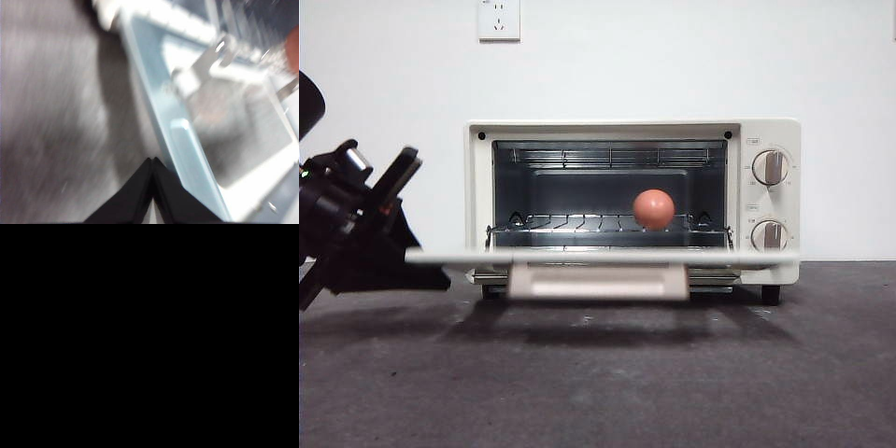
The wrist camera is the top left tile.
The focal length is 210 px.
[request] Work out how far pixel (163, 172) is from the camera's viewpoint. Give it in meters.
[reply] Around 0.099 meters.
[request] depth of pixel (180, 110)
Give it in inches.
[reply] Around 5.9 inches.
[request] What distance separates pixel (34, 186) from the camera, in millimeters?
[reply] Around 119 millimeters.
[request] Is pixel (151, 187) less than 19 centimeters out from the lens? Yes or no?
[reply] Yes.
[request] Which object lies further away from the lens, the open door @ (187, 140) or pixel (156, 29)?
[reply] Pixel (156, 29).
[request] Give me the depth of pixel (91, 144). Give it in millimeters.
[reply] Around 149 millimeters.
